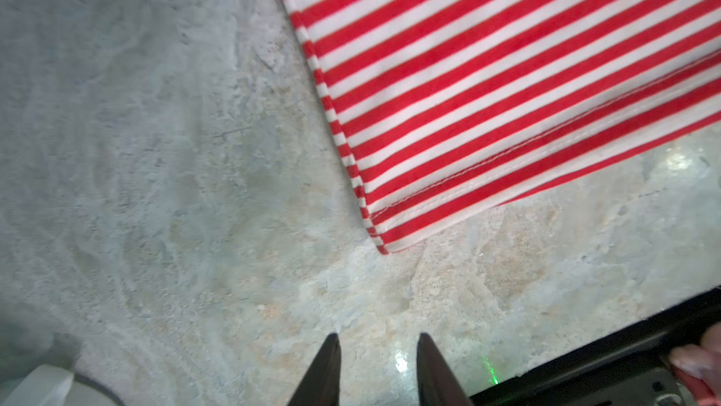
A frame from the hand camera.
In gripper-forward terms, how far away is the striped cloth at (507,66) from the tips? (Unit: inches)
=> 2.0 in.
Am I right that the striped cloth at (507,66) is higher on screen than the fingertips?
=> Yes.
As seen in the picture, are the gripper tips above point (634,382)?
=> Yes.
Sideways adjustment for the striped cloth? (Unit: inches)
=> Right by 2.0 in.
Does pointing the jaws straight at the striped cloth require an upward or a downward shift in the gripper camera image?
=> Up.
